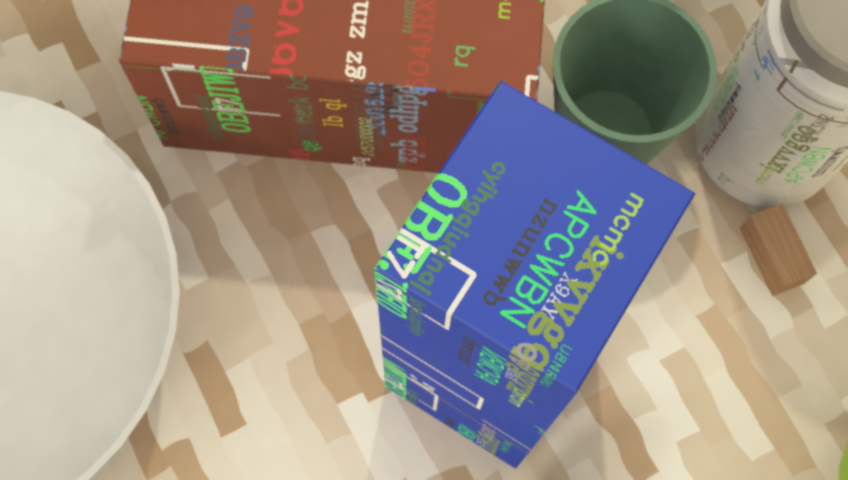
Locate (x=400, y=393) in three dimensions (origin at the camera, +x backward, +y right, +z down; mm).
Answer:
(-524, -10, 68)

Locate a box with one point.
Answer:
(328, 74)

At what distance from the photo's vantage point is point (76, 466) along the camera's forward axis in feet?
1.614

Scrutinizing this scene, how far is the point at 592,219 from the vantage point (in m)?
0.352

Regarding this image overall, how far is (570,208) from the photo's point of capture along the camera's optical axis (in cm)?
35.2

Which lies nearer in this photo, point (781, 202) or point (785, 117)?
point (785, 117)

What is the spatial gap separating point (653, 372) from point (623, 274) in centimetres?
20.2

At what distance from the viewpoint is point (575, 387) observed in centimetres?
33.7

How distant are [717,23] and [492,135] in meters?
0.273

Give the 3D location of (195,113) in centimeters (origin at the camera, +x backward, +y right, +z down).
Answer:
(-52.1, -10.0, -5.5)

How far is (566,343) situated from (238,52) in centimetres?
20.8

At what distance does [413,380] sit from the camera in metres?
0.475

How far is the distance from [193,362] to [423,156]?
0.140 m

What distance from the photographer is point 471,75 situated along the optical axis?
0.476 meters

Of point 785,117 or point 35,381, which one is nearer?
point 785,117

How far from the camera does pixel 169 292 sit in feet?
1.645

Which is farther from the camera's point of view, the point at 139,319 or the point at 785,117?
the point at 139,319

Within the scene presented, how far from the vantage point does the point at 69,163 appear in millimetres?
536
